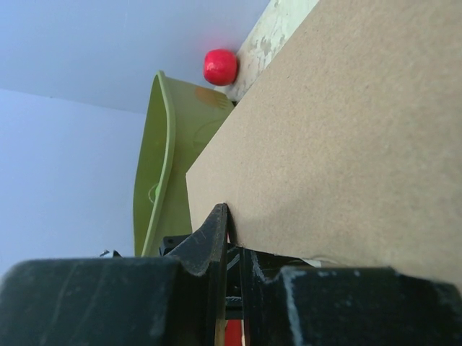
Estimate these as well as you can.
- Would a move to the left bring the gripper in line with the cardboard at 334,162? Write 1 for yes and 0 for no.
= 0
- from the fingertips, is the bin at 186,112 under 17 centimeters away
Write 1 for yes and 0 for no.
= 0
